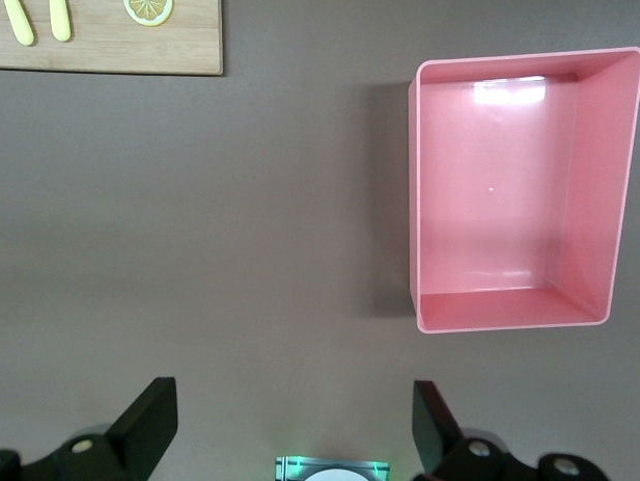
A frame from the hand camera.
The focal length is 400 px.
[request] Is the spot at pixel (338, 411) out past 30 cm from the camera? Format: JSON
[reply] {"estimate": true}
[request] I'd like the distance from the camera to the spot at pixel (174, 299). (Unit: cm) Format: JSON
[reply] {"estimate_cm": 60.9}
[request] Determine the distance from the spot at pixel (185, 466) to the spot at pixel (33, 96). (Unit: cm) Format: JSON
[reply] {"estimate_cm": 62.2}
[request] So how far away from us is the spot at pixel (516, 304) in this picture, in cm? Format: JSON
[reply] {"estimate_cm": 54.4}
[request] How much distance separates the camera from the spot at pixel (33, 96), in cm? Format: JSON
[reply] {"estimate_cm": 53.8}
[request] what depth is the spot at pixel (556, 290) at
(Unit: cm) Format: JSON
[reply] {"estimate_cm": 57.7}
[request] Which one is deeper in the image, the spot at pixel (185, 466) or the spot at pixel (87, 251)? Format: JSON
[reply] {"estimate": "spot at pixel (185, 466)"}
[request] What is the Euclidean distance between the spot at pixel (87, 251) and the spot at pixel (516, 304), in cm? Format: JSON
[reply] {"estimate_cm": 61.8}
